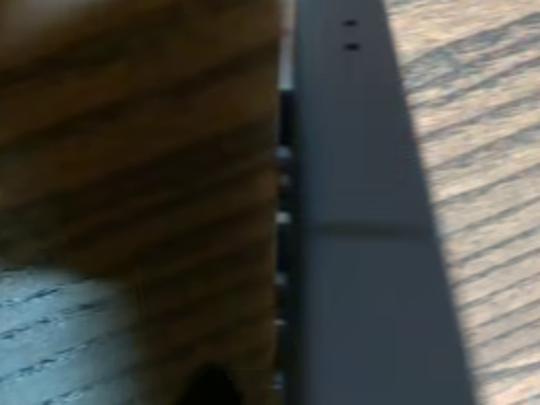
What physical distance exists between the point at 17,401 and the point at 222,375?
3.6cm

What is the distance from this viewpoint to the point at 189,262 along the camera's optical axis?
10.3 centimetres

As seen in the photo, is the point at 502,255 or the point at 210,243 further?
the point at 502,255

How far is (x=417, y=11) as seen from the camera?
95 millimetres

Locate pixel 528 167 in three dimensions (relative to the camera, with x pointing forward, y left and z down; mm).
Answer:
(122, -47, -6)

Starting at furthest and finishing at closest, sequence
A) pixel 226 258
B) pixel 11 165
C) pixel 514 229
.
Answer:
pixel 514 229, pixel 226 258, pixel 11 165

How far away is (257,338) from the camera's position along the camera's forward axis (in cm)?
11.7

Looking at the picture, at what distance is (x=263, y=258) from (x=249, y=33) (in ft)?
0.12

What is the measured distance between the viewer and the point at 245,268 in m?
0.11

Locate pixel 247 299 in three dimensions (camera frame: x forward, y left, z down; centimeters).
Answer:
(11.1, 0.4, 1.6)

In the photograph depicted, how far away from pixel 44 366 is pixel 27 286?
1.6 centimetres

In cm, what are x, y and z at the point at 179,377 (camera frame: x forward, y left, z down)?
(11.5, 1.5, 2.9)

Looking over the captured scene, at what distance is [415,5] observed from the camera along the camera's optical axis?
0.310 feet

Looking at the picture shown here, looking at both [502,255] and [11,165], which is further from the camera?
[502,255]

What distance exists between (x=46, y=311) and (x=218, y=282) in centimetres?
2.6

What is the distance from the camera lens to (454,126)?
11.0cm

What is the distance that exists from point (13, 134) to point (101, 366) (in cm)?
4.3

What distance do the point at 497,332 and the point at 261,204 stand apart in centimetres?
7.2

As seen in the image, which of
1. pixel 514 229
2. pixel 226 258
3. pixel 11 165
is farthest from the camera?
pixel 514 229

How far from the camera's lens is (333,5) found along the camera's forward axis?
0.08 metres

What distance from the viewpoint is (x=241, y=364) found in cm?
11.9

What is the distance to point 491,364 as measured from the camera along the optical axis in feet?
0.49

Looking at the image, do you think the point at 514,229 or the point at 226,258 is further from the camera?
the point at 514,229
